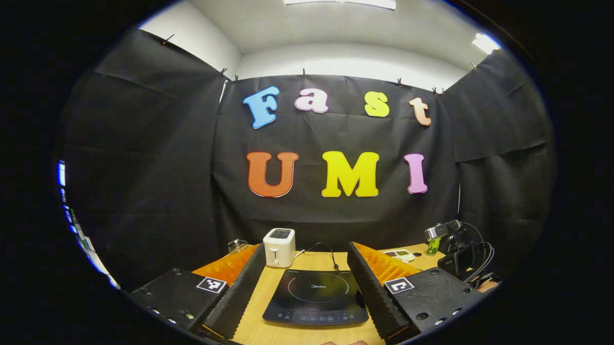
Prompt: What's the 3D distance the spot at (x=402, y=115) to the spot at (x=309, y=106)? I need it in meters.
Response: 0.652 m

Prompt: What's the 3D distance the spot at (x=190, y=129) to the spot at (x=234, y=67)? I need it in meters.
Response: 1.489 m

Prompt: What's the 3D distance the spot at (x=409, y=224) to the spot at (x=449, y=181)? I need it in meters.
Response: 0.466 m

